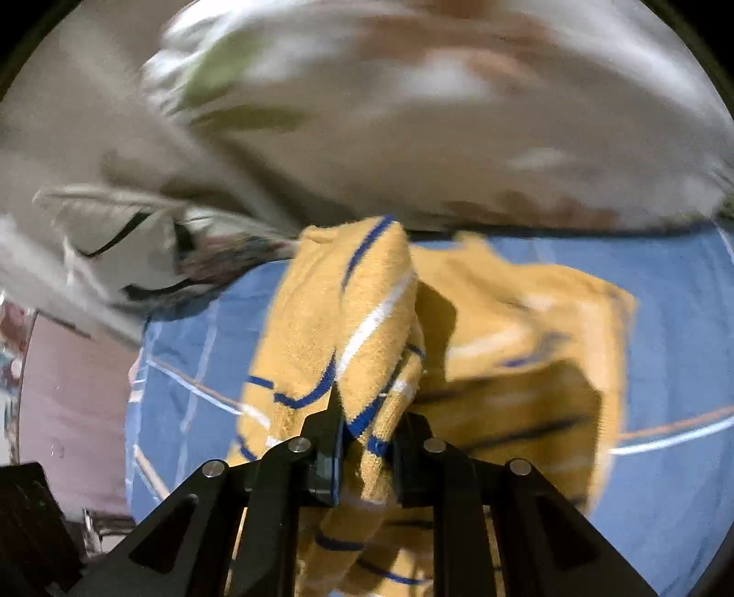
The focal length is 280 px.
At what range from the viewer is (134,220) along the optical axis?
200 millimetres

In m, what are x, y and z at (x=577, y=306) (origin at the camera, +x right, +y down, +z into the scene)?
(0.135, -0.006, 0.140)

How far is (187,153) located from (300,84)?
180mm

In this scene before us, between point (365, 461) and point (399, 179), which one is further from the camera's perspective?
point (399, 179)

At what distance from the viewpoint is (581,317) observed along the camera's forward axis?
0.137m

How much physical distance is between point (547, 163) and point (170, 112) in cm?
29.3

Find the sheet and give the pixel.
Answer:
[679,322]

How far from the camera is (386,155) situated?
0.166 meters

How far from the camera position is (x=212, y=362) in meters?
0.311

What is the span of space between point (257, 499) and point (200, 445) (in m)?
0.301

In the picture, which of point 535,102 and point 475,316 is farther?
point 475,316

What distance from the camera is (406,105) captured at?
0.114 metres

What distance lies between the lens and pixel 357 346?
0.094 meters

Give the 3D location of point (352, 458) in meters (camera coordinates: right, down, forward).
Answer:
(-0.003, 0.047, 0.085)

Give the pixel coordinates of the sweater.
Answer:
(349, 322)

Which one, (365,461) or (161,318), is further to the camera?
(161,318)

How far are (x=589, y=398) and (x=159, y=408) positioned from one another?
0.517 metres

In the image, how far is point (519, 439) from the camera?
0.128m

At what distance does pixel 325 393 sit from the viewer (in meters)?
0.106
